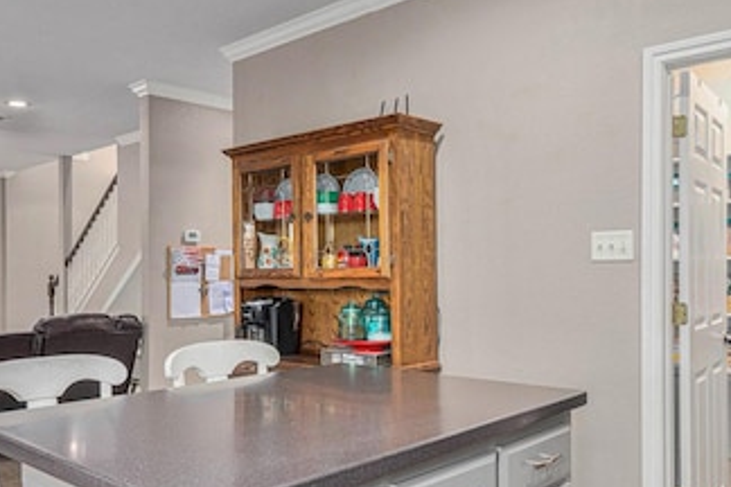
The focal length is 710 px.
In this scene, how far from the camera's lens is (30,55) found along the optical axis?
4632 mm

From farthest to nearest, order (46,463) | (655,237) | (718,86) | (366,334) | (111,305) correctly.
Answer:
(111,305) → (718,86) → (366,334) → (655,237) → (46,463)

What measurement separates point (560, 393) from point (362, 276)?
1.57 metres

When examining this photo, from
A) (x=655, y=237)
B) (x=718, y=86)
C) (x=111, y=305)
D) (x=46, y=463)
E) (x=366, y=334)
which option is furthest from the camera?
(x=111, y=305)

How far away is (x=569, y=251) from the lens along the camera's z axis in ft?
10.0

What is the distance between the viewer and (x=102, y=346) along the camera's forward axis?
4.71 meters

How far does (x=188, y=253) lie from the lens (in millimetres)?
5404

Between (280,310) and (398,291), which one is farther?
(280,310)

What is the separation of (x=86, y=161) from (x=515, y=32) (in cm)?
718

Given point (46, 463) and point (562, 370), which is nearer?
point (46, 463)

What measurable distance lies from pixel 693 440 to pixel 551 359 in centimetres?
62

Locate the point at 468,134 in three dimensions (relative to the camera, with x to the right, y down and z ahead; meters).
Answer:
(0.47, -0.51, 3.41)

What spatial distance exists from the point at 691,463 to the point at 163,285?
3.72 metres

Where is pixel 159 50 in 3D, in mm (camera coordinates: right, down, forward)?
(-1361, -1260, 4616)

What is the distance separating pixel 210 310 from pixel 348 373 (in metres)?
3.34

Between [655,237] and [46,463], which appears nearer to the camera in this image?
[46,463]

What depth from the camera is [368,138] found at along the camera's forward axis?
3377mm

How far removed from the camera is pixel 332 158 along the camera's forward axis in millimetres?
3536

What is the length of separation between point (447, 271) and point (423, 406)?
171 centimetres

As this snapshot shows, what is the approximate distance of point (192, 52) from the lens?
469 centimetres

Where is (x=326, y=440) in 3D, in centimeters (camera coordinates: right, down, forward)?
(-8, 40, 143)

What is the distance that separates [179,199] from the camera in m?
5.43

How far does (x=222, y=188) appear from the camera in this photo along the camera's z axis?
5.75 m
